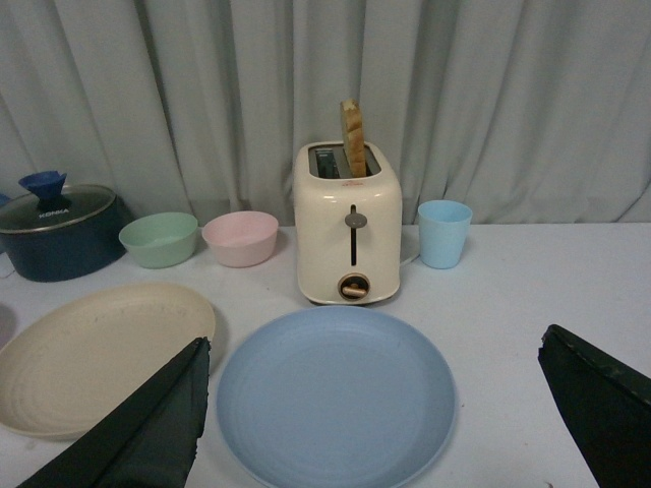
Q1. For my depth test, please say which of the point at (215, 208) and the beige plate @ (98, 351) is the farther object.
A1. point at (215, 208)

Q2. I want to know how far the light blue plate @ (336, 395) is from the beige plate @ (98, 351). (in cm) Number only.
A2. 27.9

Q3. Which object, the point at (556, 200) or the light blue plate @ (336, 395), has more distance to the camera?
A3. point at (556, 200)

